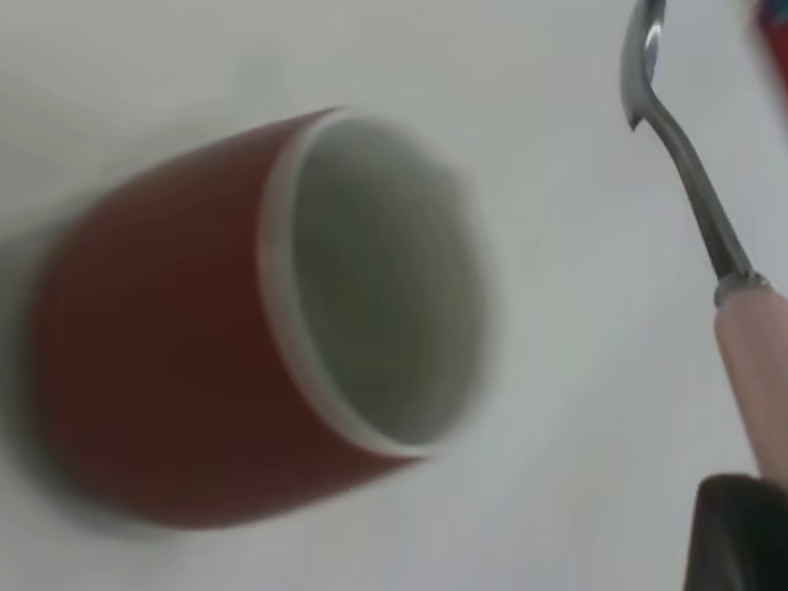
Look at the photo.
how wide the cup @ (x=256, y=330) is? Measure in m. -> 0.113
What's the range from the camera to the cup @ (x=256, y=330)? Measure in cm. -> 23.3
